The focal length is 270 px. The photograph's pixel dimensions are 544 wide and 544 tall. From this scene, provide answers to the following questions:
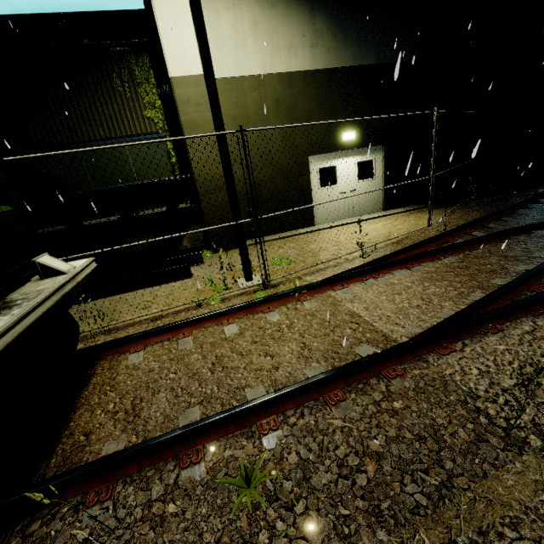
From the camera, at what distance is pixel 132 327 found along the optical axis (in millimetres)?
4949

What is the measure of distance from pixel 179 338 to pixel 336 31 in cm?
1018

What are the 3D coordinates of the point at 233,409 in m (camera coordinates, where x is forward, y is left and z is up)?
(2.57, 0.37, -1.30)

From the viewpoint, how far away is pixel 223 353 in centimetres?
376

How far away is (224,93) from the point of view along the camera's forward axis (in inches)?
325

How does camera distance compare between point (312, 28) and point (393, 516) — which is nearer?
point (393, 516)

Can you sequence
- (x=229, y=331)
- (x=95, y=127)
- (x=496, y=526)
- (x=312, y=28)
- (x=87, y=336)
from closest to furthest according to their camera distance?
1. (x=496, y=526)
2. (x=229, y=331)
3. (x=87, y=336)
4. (x=312, y=28)
5. (x=95, y=127)

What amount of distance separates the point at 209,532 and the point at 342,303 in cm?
332

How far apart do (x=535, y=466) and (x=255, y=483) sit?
7.17ft

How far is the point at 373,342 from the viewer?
11.5 feet

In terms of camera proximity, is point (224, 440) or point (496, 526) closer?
point (496, 526)

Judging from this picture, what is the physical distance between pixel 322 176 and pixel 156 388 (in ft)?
29.2

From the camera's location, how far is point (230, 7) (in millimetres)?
7641

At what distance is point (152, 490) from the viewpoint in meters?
2.18

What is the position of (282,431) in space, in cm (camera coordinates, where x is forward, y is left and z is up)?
(249, -10, -146)

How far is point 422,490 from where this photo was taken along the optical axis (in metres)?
2.02

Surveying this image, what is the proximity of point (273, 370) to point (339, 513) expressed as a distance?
1.53 meters

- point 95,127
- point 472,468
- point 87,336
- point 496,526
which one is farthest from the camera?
point 95,127

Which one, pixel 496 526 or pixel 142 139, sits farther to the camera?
pixel 142 139

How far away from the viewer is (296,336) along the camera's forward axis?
3.87 meters

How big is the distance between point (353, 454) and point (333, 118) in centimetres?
988

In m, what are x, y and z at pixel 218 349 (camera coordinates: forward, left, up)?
(3.85, 0.76, -1.10)

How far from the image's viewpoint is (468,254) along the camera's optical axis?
18.3ft
